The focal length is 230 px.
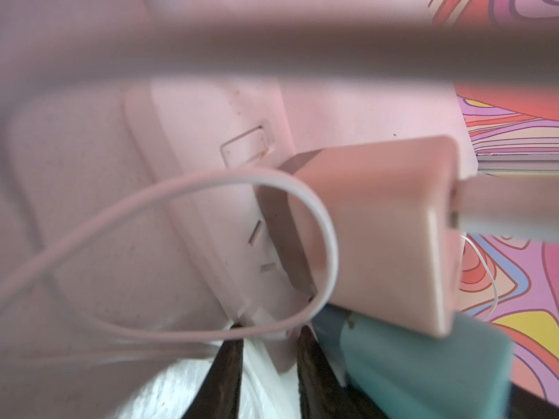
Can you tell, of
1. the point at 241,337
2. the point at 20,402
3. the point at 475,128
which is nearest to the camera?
the point at 20,402

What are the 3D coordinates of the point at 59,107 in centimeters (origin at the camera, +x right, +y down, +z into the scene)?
(-5.3, -2.3, 5.3)

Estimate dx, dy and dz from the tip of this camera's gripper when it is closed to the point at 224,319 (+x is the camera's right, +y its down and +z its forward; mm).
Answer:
(-19, -5, 5)

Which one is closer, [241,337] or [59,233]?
[59,233]

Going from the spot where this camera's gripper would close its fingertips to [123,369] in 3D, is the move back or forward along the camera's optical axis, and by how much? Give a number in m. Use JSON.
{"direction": "back", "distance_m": 0.022}

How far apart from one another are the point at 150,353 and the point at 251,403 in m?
0.067

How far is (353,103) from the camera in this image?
14.8 cm

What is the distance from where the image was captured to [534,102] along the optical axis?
389mm

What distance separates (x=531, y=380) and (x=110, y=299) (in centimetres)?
77.0

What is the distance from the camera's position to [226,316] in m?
0.101

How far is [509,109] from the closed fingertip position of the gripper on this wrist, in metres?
0.546

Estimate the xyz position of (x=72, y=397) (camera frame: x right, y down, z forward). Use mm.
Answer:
(-60, 51, 65)

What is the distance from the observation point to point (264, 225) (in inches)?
3.61

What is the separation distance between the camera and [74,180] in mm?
57

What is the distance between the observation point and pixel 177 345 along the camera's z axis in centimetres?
8.7

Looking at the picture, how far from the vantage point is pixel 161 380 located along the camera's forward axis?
84 millimetres

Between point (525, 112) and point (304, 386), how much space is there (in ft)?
1.867

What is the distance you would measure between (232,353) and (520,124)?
616 millimetres

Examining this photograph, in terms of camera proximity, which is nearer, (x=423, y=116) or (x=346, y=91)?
(x=346, y=91)

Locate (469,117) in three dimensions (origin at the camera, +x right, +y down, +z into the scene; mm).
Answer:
(354, -163, 456)

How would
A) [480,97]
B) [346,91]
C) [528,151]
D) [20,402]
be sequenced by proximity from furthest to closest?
1. [528,151]
2. [480,97]
3. [346,91]
4. [20,402]

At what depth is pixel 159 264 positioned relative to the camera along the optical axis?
0.255 feet

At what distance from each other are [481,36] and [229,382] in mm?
410

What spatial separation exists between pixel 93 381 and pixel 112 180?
57 mm

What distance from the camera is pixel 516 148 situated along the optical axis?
540mm

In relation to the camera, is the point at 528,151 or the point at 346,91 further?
the point at 528,151

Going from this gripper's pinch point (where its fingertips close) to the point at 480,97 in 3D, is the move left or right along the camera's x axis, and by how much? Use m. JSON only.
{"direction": "right", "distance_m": 0.331}
